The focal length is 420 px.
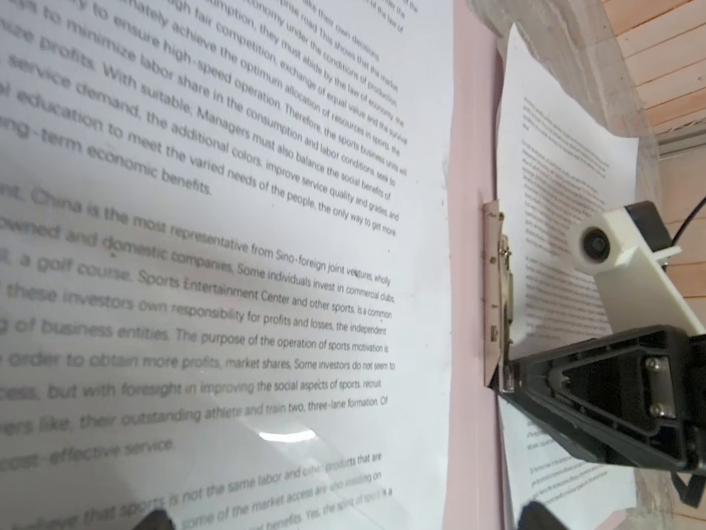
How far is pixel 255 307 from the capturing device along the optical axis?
12.9cm

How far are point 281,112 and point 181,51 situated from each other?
3.5 cm

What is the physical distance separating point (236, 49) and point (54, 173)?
0.216ft

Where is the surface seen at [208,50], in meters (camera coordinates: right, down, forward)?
(-0.043, -0.059, 0.127)

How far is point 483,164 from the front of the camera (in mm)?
245

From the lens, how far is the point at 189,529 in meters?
0.108

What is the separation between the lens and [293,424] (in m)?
0.132

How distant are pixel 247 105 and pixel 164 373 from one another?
3.14 inches

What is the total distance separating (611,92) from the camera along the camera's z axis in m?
0.514

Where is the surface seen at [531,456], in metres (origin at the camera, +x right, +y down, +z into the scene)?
(0.106, 0.107, 0.250)

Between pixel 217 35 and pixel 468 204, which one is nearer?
pixel 217 35

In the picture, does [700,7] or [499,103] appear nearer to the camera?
[499,103]

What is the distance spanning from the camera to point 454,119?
0.225 metres

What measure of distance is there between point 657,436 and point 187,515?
0.215m

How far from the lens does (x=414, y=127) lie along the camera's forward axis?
0.198 m

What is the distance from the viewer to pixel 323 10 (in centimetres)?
16.4

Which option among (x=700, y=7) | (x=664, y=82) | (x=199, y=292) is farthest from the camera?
(x=664, y=82)

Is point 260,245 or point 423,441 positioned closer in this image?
point 260,245

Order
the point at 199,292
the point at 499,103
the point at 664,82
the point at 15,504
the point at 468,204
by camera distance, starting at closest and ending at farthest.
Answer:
the point at 15,504
the point at 199,292
the point at 468,204
the point at 499,103
the point at 664,82

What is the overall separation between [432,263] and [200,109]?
116 millimetres

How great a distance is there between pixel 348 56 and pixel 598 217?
0.585 feet

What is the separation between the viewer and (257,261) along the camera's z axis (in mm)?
131

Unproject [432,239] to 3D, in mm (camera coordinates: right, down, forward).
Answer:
(36, -11, 197)
